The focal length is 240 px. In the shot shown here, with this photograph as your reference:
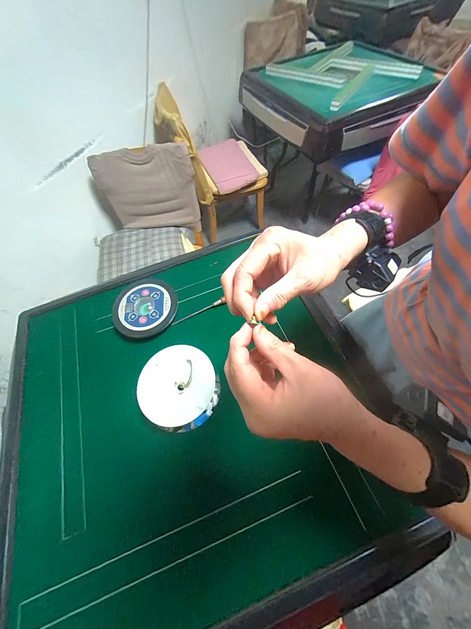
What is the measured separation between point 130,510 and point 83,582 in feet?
0.41

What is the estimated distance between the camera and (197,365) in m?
0.59

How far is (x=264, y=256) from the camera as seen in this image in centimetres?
21.4

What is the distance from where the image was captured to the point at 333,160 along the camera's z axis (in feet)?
4.34

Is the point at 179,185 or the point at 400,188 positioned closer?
the point at 400,188

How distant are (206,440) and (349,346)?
466 millimetres

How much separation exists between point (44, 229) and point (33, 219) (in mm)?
57

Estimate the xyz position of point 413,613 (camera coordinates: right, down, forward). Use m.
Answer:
(0.649, 1.090, 0.866)

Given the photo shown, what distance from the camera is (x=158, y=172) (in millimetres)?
1076

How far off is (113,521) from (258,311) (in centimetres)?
59.4

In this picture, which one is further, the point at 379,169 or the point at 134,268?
the point at 379,169

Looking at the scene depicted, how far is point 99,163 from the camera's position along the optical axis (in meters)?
1.00

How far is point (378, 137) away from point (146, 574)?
5.957 feet

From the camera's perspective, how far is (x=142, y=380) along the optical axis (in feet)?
1.91

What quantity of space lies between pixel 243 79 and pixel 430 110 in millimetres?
1869

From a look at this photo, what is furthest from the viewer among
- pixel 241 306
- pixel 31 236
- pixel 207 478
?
pixel 31 236

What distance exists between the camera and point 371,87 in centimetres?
123.7

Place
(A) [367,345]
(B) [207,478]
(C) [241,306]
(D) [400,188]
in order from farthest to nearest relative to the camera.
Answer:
(A) [367,345]
(B) [207,478]
(D) [400,188]
(C) [241,306]

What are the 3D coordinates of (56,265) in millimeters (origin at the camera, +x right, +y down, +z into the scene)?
(-891, -243, 1181)

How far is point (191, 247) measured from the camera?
4.203 ft

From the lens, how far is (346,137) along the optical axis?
115.2 centimetres

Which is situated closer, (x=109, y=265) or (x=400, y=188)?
(x=400, y=188)

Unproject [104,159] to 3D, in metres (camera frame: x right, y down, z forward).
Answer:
(-0.555, -0.654, 1.004)
